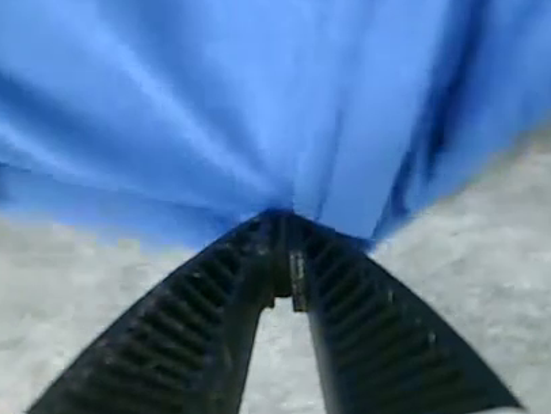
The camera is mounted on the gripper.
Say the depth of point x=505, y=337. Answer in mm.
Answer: 143
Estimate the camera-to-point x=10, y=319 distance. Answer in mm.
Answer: 168
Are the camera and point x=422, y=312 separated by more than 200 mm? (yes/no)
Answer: no
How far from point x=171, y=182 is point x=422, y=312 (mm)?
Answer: 58
